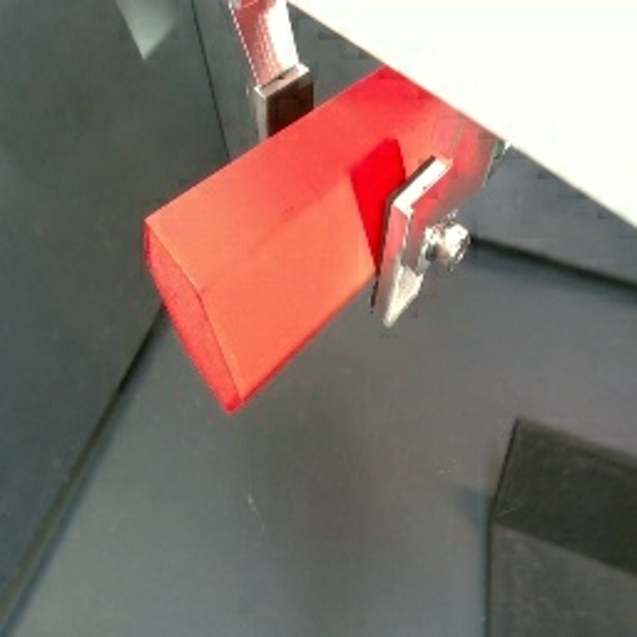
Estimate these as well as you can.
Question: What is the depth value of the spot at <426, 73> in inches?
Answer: 3.0 inches

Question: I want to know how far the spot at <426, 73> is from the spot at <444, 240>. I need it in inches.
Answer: 1.8 inches

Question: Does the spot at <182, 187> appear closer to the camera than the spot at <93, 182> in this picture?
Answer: nope

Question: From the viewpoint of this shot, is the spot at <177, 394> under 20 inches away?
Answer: yep

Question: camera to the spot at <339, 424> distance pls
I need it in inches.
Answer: 8.6 inches

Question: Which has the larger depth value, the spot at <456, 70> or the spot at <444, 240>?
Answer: the spot at <444, 240>

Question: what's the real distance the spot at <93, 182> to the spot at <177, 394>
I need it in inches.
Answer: 4.1 inches

